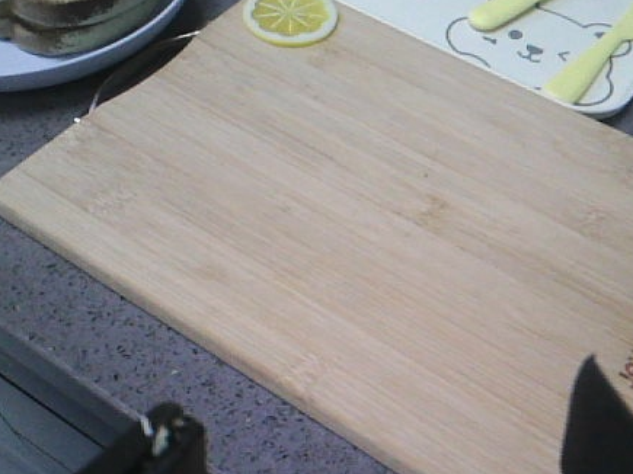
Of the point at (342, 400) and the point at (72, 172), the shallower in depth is the point at (342, 400).
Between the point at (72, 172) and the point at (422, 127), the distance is 18.9 cm.
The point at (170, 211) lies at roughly 36.5 cm from the camera.
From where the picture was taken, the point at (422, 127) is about 40.5 cm away.
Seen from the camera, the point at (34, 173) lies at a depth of 37.5 cm.
